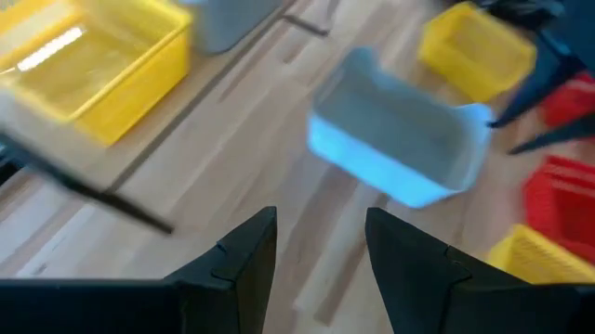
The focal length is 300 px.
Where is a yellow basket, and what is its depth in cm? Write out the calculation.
Location: (471, 49)
Endpoints: (451, 82), (498, 21)
Apparent span = √((498 − 451)² + (82 − 21)²) = 77 px
Real span ≈ 12.1 cm
Depth = focal length × real span ÷ apparent span = 300 × 12.1 ÷ 77 = 47.1 cm
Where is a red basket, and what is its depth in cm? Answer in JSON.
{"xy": [564, 211], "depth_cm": 40.1}
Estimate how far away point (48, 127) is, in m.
0.227
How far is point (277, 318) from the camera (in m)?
0.318
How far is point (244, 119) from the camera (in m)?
0.423
